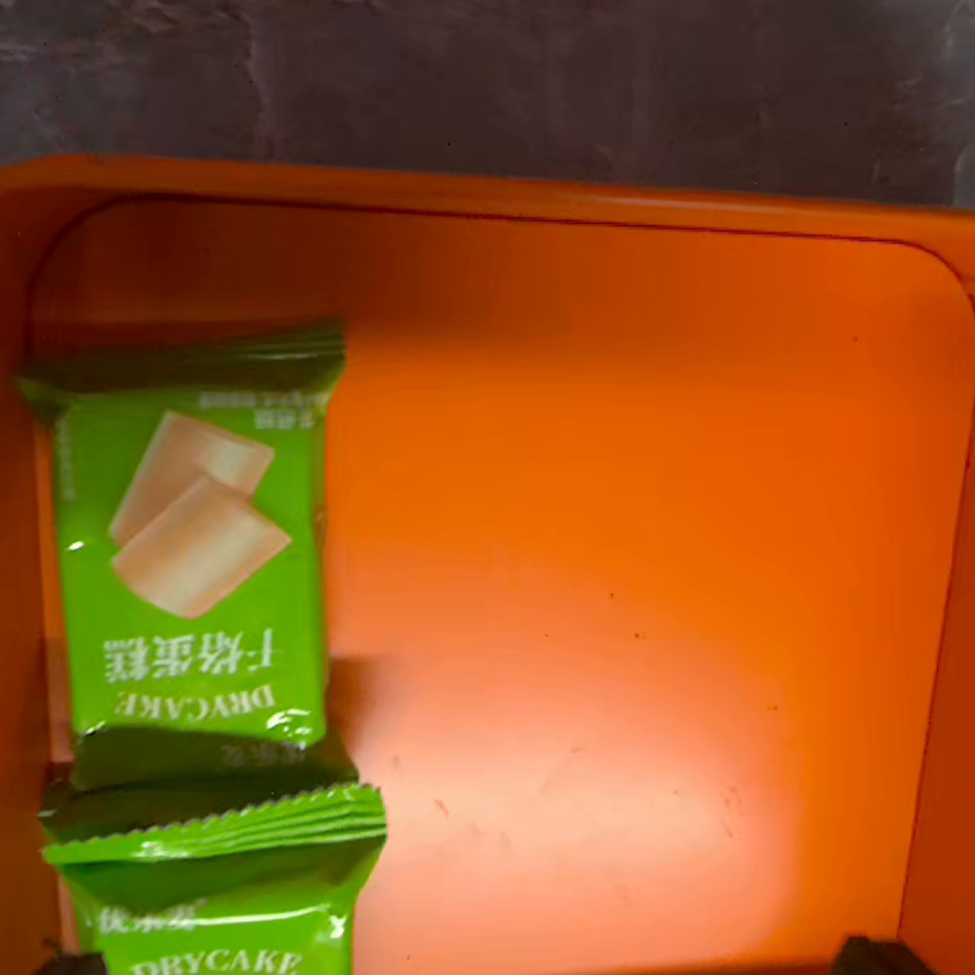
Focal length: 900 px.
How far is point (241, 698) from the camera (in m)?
0.157
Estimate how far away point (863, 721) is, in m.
0.196
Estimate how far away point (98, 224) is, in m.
0.153
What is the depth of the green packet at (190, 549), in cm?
14.6
